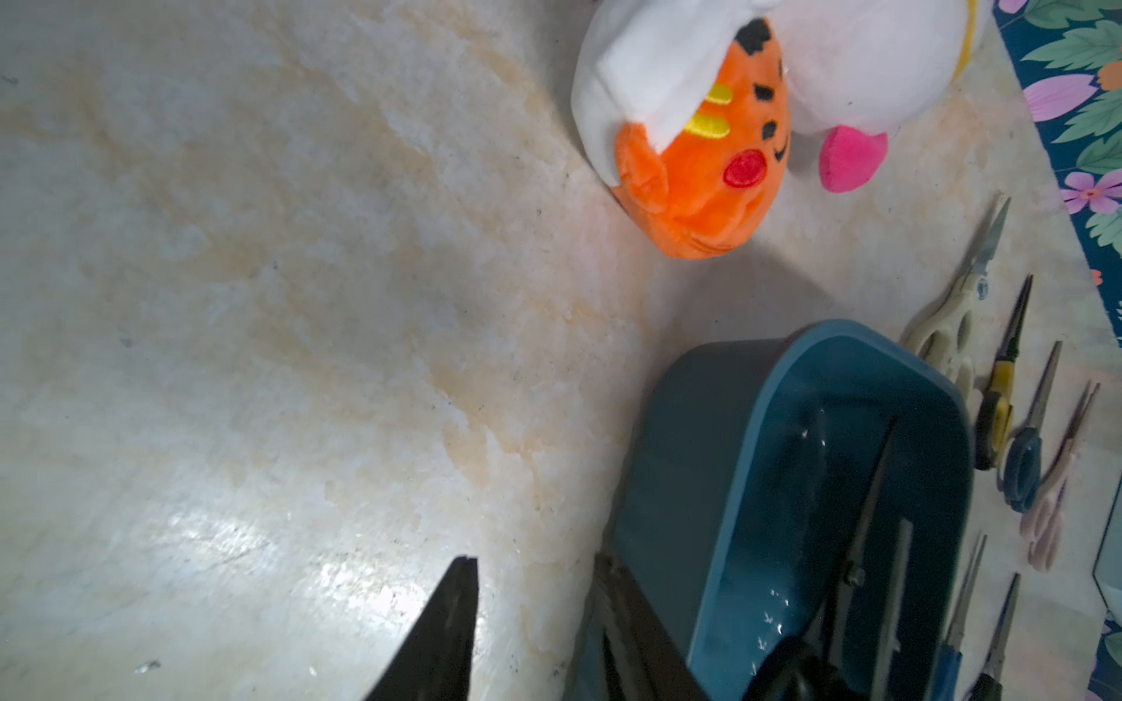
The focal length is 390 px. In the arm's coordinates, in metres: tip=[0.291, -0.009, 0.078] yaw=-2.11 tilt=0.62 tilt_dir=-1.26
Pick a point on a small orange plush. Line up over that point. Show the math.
Small orange plush: at (699, 191)
Spot straight below the gripper: (471, 486)
Offset right in the image ≈ 0.062 m
Offset up in the image ≈ 0.100 m
Image right, in the arm's axes = (cos(yaw), sin(yaw)) = (cos(-2.11), sin(-2.11)) = (-0.513, -0.858)
Image up, in the arm's axes = (-sin(yaw), cos(yaw)) = (0.858, -0.513)
Move = offset right × image right + offset up × image up = 0.062 × (-0.513, -0.858) + 0.100 × (0.858, -0.513) = (0.054, -0.104) m
Goal = tip + move = (0.291, -0.009) + (0.054, -0.104) = (0.345, -0.113) m
Length of the move = √(0.054² + (-0.104)²) = 0.117 m
Lined up already (within 0.02 m)? 0.117 ≥ 0.02, so no
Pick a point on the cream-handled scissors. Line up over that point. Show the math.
Cream-handled scissors: at (937, 342)
Spot straight below the gripper: (471, 486)
Offset right in the image ≈ 0.343 m
Offset up in the image ≈ 0.055 m
Image right, in the arm's axes = (cos(yaw), sin(yaw)) = (cos(-2.11), sin(-2.11)) = (-0.513, -0.858)
Image up, in the arm's axes = (-sin(yaw), cos(yaw)) = (0.858, -0.513)
Move = offset right × image right + offset up × image up = 0.343 × (-0.513, -0.858) + 0.055 × (0.858, -0.513) = (-0.129, -0.323) m
Goal = tip + move = (0.291, -0.009) + (-0.129, -0.323) = (0.162, -0.332) m
Length of the move = √((-0.129)² + (-0.323)²) = 0.348 m
Lined up already (within 0.02 m)? 0.348 ≥ 0.02, so no
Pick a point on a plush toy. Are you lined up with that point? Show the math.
Plush toy: at (679, 91)
Spot straight below the gripper: (471, 486)
Offset right in the image ≈ 0.046 m
Offset up in the image ≈ 0.122 m
Image right, in the arm's axes = (cos(yaw), sin(yaw)) = (cos(-2.11), sin(-2.11)) = (-0.513, -0.858)
Image up, in the arm's axes = (-sin(yaw), cos(yaw)) = (0.858, -0.513)
Move = offset right × image right + offset up × image up = 0.046 × (-0.513, -0.858) + 0.122 × (0.858, -0.513) = (0.081, -0.102) m
Goal = tip + move = (0.291, -0.009) + (0.081, -0.102) = (0.372, -0.111) m
Length of the move = √(0.081² + (-0.102)²) = 0.130 m
Lined up (within 0.02 m)? 0.130 ≥ 0.02, so no
